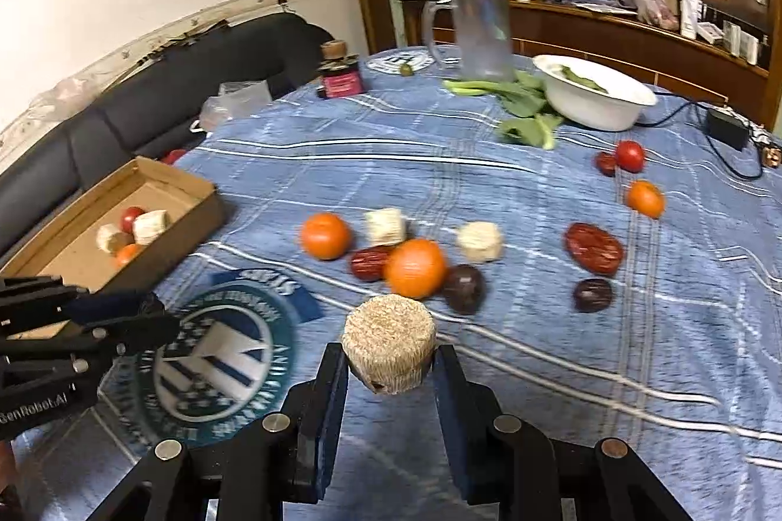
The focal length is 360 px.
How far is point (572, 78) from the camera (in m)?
0.346
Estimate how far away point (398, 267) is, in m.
0.195
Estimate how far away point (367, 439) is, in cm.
15.5
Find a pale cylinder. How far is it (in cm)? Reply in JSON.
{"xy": [389, 345], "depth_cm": 10.8}
